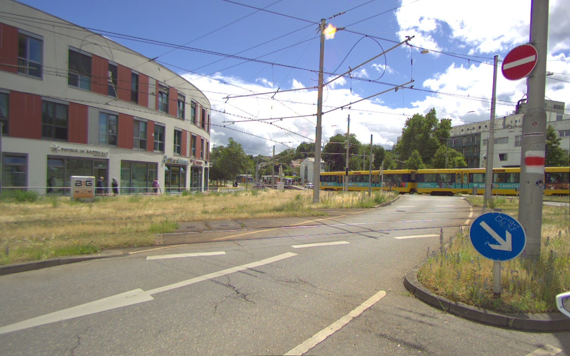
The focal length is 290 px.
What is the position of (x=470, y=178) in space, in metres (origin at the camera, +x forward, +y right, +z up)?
(36.52, 22.85, 0.20)

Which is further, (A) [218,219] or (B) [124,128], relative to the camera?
(B) [124,128]

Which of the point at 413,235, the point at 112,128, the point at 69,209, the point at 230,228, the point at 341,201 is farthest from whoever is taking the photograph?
the point at 112,128

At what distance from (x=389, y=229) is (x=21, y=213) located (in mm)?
12808

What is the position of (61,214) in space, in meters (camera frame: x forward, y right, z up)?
(10.98, -8.46, -1.23)

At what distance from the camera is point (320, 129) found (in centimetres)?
1714

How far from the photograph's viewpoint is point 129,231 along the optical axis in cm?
793

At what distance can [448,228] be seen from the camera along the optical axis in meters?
9.07

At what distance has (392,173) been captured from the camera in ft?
139

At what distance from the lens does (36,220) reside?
9.24 m

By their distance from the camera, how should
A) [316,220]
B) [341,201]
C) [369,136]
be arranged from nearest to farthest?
[316,220]
[341,201]
[369,136]

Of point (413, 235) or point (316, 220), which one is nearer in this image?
point (413, 235)

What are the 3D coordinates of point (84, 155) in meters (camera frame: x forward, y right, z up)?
(22.88, -15.89, 1.87)

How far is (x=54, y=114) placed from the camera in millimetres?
21091

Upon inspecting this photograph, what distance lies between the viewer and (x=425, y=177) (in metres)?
39.1

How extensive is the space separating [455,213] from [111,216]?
14.2 meters

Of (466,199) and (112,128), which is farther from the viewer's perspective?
(112,128)

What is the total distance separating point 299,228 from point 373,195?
34.8 feet

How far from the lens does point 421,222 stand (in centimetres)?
1022

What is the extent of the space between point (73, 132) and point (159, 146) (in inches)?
335

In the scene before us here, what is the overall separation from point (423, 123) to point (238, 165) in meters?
53.7

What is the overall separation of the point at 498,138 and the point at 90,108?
7760 cm

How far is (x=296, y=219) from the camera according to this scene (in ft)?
34.3
